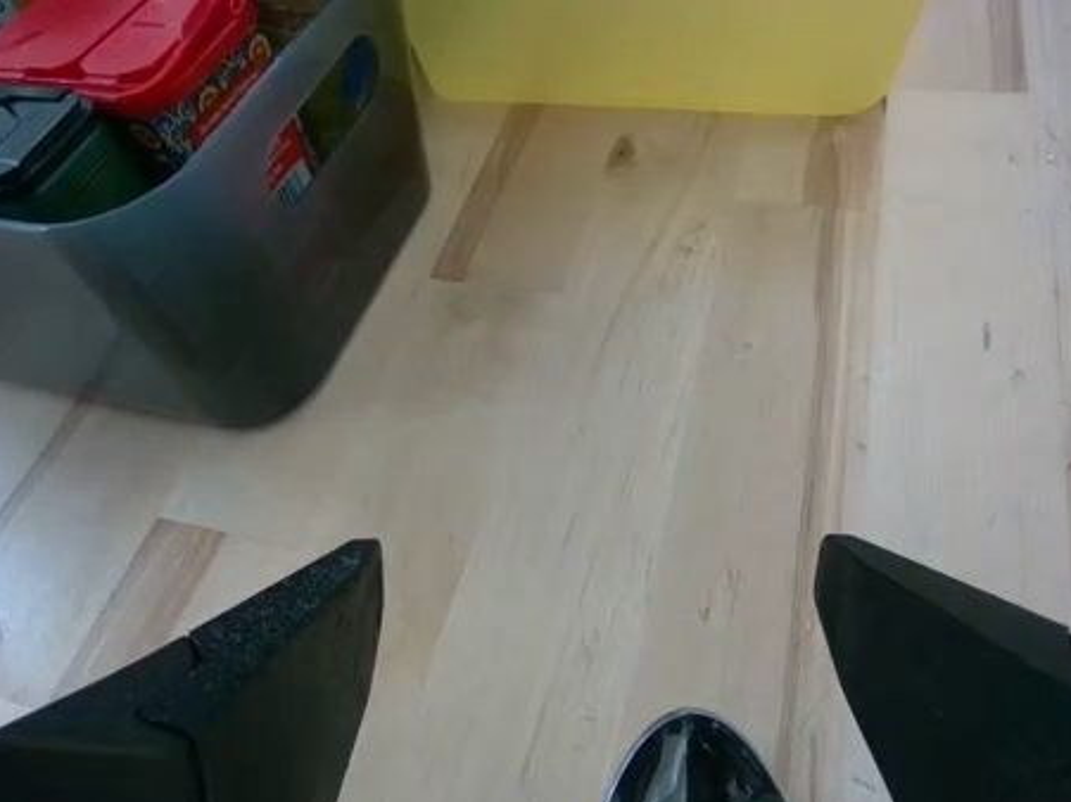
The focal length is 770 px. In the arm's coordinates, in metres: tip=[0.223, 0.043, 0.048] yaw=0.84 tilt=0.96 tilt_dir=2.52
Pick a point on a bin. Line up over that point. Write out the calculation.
Bin: pixel (174, 307)
Going straight down, the gripper lands at: (625, 697)
Gap right in the picture ≈ -0.097 m
Gap up in the picture ≈ 0.080 m
Picture right, in the arm's axes = (cos(yaw), sin(yaw)) = (cos(0.84), sin(0.84)) = (0.667, 0.745)
Picture up, in the arm's axes = (-sin(yaw), cos(yaw)) = (-0.745, 0.667)
Move = gap right × picture right + gap up × picture up = -0.097 × (0.667, 0.745) + 0.080 × (-0.745, 0.667) = (-0.124, -0.019) m
Goal = tip + move = (0.223, 0.043) + (-0.124, -0.019) = (0.099, 0.024) m
Length of the move = √((-0.124)² + (-0.019)²) = 0.125 m
Lined up before moving (within 0.02 m)? 0.125 ≥ 0.02, so no
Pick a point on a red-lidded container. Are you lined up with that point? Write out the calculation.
Red-lidded container: pixel (162, 60)
Going straight down, the gripper lands at: (625, 697)
Gap right in the picture ≈ -0.091 m
Gap up in the picture ≈ 0.120 m
Picture right, in the arm's axes = (cos(yaw), sin(yaw)) = (cos(0.84), sin(0.84)) = (0.667, 0.745)
Picture up, in the arm's axes = (-sin(yaw), cos(yaw)) = (-0.745, 0.667)
Move = gap right × picture right + gap up × picture up = -0.091 × (0.667, 0.745) + 0.120 × (-0.745, 0.667) = (-0.150, 0.012) m
Goal = tip + move = (0.223, 0.043) + (-0.150, 0.012) = (0.073, 0.055) m
Length of the move = √((-0.150)² + 0.012²) = 0.150 m
Lined up (within 0.02 m)? 0.150 ≥ 0.02, so no
